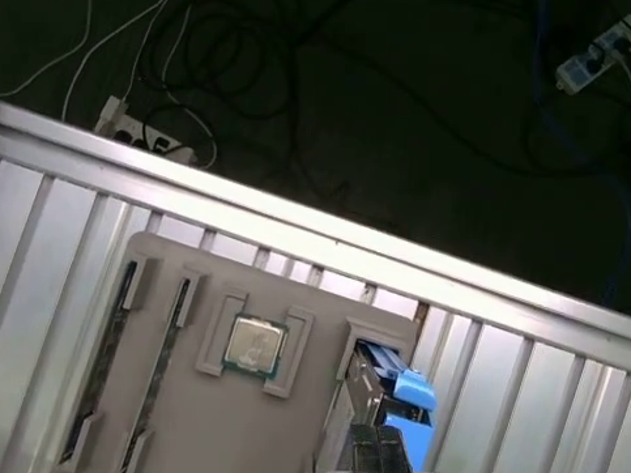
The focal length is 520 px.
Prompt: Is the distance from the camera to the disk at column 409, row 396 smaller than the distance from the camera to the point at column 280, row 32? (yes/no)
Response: Yes

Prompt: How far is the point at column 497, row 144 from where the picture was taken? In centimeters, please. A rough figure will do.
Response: 120 centimeters

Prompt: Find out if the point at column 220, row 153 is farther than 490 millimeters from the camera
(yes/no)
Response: Yes

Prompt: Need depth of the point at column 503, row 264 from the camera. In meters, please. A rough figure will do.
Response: 1.18 meters

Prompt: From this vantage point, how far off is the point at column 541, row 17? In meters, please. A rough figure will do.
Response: 1.20 meters

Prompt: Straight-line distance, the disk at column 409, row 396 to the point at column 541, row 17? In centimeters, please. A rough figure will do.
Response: 126 centimeters

